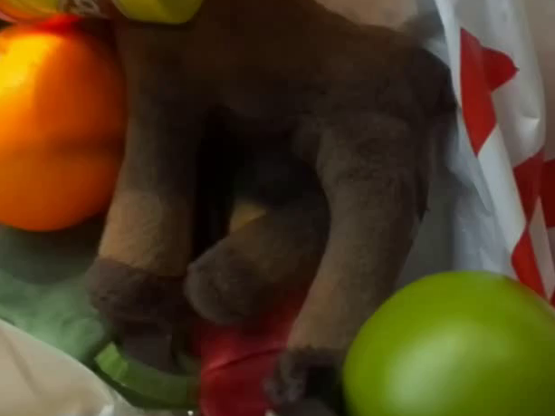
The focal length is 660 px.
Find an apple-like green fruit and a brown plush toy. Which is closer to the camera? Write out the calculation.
Apple-like green fruit: pixel (473, 380), depth ≈ 12.7 cm
Brown plush toy: pixel (315, 88), depth ≈ 19.7 cm
Compare the depths: 12.7 < 19.7
Answer: apple-like green fruit
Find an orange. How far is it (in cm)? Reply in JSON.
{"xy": [22, 108], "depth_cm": 20.9}
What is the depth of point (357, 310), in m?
0.18
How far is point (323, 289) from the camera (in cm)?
18.7
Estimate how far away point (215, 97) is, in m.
0.20
